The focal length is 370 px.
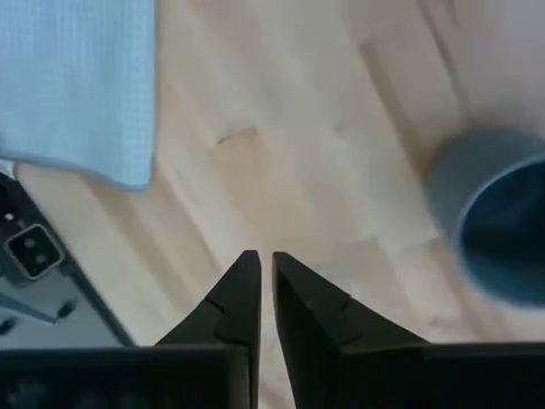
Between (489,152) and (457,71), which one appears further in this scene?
(457,71)

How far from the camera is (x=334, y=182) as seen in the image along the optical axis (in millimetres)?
290

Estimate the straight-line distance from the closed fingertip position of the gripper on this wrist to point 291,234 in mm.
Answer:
203

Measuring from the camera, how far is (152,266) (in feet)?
1.131

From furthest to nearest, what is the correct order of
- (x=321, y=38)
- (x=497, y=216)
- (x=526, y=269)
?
(x=497, y=216)
(x=321, y=38)
(x=526, y=269)

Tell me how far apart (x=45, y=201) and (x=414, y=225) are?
0.330 metres

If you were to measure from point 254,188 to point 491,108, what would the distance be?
0.566ft

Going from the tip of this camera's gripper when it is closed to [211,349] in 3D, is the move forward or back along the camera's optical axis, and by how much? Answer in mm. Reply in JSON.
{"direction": "back", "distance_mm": 74}

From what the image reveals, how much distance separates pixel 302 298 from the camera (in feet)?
0.258

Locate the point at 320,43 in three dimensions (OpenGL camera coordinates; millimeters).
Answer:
(33, 110, -256)

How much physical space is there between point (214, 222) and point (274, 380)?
0.177 metres

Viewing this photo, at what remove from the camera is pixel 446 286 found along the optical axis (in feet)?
1.010

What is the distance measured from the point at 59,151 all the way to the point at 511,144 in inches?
12.85

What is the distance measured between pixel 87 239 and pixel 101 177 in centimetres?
7.1

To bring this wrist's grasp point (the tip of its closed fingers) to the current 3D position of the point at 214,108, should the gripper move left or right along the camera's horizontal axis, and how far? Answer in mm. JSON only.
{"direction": "left", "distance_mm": 46}

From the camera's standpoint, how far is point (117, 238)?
339mm

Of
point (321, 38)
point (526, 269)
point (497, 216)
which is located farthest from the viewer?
point (497, 216)

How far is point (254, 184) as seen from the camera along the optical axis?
30.0 cm

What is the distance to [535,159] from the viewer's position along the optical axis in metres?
0.183

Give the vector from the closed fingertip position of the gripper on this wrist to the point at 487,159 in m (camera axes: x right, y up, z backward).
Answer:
(0.114, 0.042, -0.098)

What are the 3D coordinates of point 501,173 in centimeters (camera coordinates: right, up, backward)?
(10.9, 1.5, -18.7)

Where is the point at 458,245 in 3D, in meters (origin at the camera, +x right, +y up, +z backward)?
(0.096, -0.022, -0.202)

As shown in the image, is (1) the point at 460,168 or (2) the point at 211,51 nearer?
(1) the point at 460,168

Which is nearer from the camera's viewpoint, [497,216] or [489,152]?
[489,152]

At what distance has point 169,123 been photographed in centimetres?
29.1

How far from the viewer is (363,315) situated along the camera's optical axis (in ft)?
0.234

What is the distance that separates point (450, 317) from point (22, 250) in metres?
0.371
